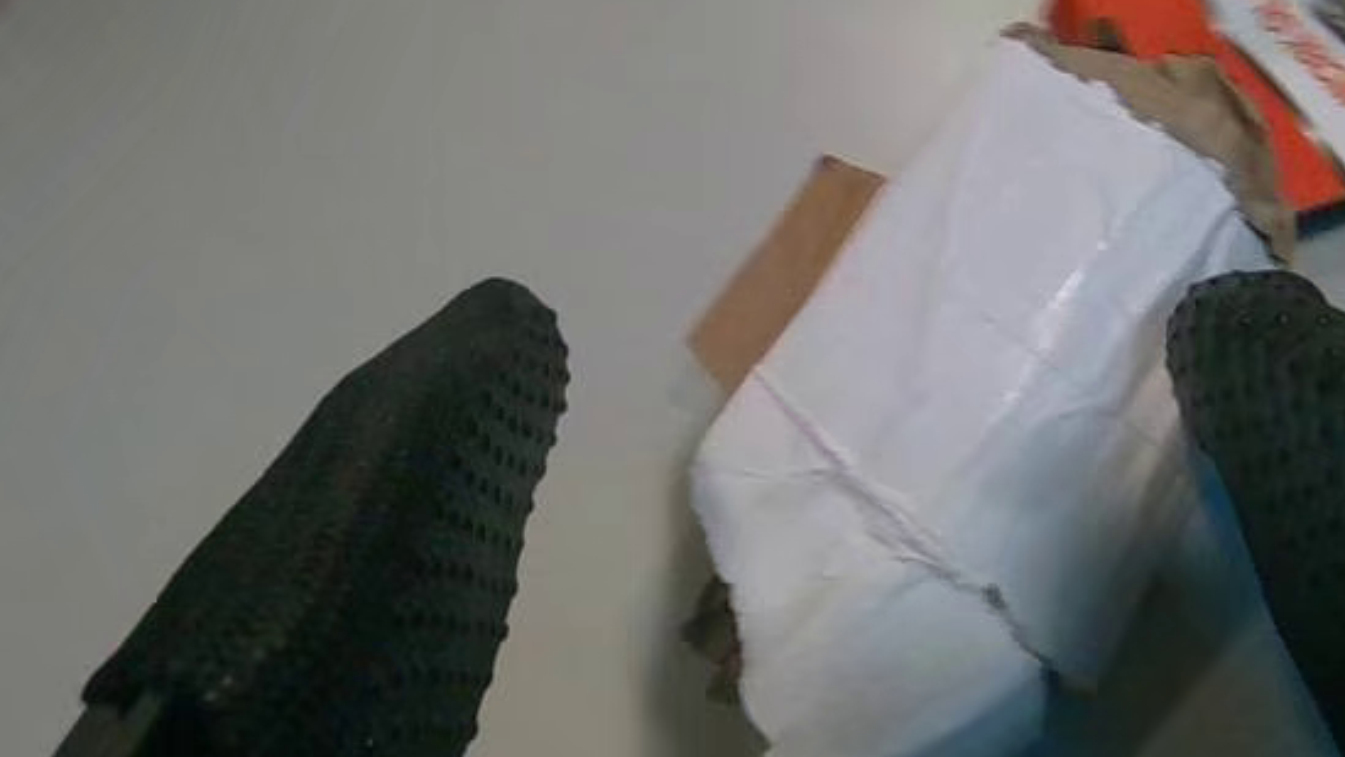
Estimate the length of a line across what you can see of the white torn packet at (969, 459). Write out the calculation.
True span ≈ 7.9 cm
Edge pixels: (767, 740), (1191, 152)
Span in the image = √((1191 − 767)² + (740 − 152)²) = 725 px
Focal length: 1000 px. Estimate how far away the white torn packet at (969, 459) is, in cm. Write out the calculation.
Distance from the camera = focal length × true span / span in the image = 1000 × 7.9 / 725 = 10.9 cm
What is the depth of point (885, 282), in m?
0.117
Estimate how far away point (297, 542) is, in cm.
6.2
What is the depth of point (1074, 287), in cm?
10.8
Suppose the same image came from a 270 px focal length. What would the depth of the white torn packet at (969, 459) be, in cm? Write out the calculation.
Distance from the camera = focal length × true span / span in the image = 270 × 7.9 / 725 = 2.9 cm
